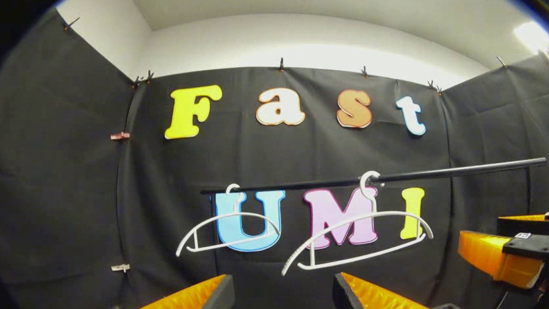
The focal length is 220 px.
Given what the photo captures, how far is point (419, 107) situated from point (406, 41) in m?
1.045

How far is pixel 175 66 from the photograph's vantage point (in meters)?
1.296

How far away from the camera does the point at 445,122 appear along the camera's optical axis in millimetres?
988

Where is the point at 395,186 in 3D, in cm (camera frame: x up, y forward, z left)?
(-16.1, 89.2, -58.8)

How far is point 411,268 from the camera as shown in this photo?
779 millimetres

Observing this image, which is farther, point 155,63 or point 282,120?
point 155,63

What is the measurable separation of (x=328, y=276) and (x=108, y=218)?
1.047 metres

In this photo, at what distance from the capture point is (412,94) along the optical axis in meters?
1.048

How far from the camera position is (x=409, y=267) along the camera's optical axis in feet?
2.564

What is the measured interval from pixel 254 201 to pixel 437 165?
101.3 centimetres

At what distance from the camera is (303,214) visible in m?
0.851

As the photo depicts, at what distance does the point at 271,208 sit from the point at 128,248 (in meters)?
0.744

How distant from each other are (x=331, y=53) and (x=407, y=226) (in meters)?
1.282

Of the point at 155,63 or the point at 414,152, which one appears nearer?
the point at 414,152

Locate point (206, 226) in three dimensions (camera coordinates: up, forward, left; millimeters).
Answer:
(-353, 852, 309)

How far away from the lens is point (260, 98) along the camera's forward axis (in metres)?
1.002

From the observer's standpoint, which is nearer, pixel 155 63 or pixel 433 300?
pixel 433 300

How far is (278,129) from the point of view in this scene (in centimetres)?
97.3

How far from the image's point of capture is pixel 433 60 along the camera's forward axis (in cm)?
132.6

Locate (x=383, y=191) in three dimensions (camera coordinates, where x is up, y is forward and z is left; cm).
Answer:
(-18.5, 88.7, -51.3)

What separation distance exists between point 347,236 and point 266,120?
0.715 meters
